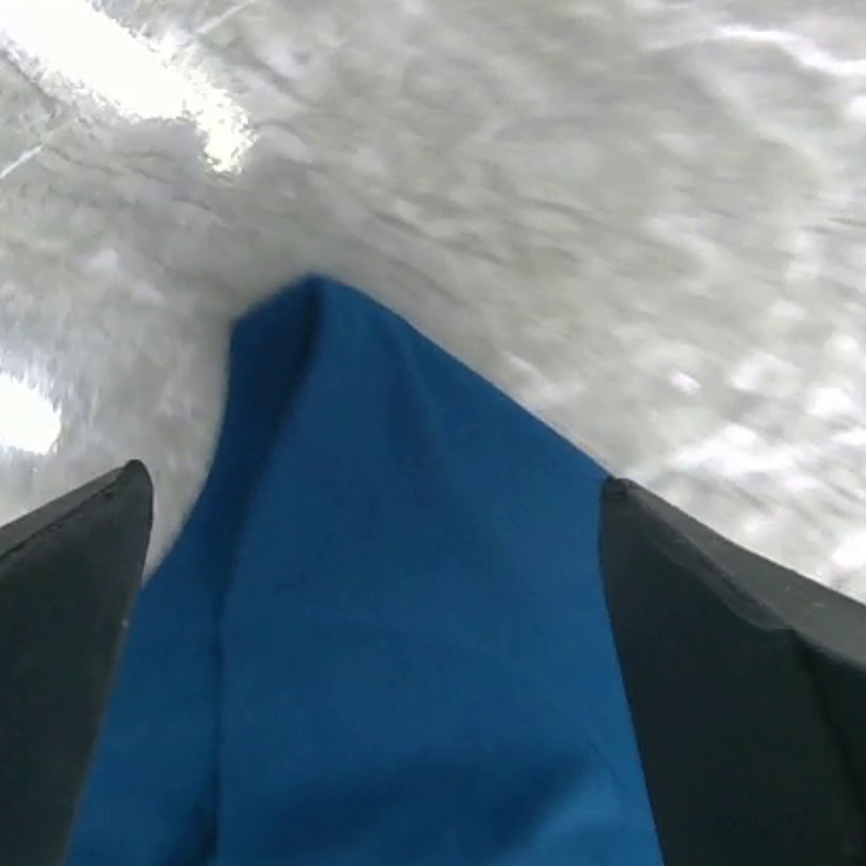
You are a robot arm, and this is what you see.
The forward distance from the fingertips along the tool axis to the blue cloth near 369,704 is 2.3 cm.
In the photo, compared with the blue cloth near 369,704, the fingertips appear higher.
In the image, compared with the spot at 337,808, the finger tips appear higher.
